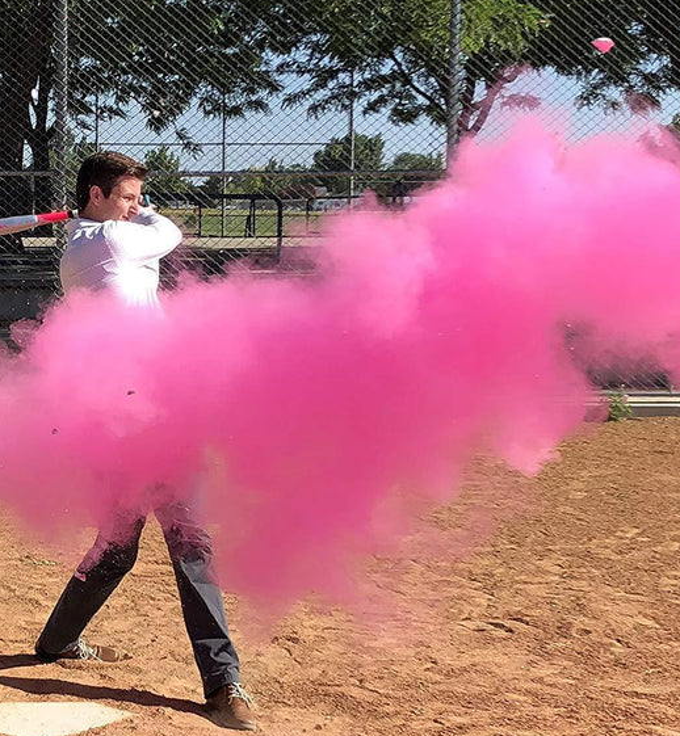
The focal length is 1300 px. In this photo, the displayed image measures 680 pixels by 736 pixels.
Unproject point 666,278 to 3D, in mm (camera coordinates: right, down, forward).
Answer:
(996, -272, 3967)

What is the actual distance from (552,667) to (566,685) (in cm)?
22

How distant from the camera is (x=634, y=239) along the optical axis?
3.97 metres

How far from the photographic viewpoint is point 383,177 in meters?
11.3

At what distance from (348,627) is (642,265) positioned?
8.92 ft

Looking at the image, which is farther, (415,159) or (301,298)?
(415,159)

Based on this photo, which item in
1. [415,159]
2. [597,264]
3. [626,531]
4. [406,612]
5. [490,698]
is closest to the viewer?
[597,264]

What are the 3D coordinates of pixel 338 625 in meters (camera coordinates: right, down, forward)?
(-0.01, 1.20, 6.06)

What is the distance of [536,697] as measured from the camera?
5.13m

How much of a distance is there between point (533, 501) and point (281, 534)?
14.0ft

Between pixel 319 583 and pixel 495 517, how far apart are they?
12.1 ft

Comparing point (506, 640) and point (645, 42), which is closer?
point (506, 640)

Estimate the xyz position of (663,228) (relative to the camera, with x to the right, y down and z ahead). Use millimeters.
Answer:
(987, -424, 3963)

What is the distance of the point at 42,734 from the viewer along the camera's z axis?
458 cm

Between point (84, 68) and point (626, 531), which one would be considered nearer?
point (626, 531)

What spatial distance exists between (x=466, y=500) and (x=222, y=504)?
160 inches

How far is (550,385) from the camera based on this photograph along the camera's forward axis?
423 centimetres

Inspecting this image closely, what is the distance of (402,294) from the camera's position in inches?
166

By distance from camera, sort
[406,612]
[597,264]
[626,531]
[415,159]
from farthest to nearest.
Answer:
[415,159], [626,531], [406,612], [597,264]

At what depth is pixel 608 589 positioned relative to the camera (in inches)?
260

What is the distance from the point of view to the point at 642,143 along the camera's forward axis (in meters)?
4.27

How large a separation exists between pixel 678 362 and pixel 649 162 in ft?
2.15

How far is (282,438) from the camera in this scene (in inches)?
173
